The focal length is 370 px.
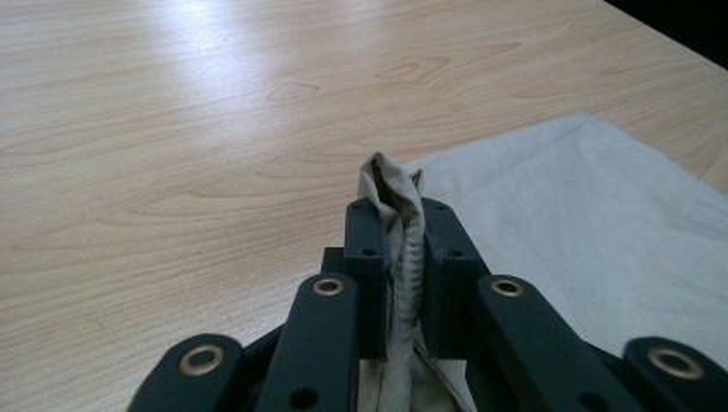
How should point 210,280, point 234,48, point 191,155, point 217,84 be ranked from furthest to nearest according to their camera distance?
point 234,48, point 217,84, point 191,155, point 210,280

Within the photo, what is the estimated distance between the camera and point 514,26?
0.301 meters

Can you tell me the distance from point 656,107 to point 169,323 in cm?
31.4

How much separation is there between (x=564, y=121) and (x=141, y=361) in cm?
24.0

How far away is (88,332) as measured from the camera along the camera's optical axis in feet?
0.402

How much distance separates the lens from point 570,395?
0.047 metres

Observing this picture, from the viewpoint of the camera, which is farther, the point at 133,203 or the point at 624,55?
the point at 624,55

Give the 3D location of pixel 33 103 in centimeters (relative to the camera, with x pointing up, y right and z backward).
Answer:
(5.1, -16.3, -18.3)

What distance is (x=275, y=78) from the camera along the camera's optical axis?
0.720 feet

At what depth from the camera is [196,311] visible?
0.131 metres

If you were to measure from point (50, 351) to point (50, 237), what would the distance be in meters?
0.046

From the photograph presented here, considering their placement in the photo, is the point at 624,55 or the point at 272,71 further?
the point at 624,55

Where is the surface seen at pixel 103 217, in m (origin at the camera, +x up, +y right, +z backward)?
(-0.004, -0.105, -0.149)

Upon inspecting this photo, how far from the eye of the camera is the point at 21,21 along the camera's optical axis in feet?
0.729

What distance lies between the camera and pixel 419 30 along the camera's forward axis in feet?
0.909

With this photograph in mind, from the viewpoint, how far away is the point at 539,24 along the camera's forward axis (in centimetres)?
30.8

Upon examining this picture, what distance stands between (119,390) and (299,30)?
23.0cm

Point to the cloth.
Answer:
[399,206]
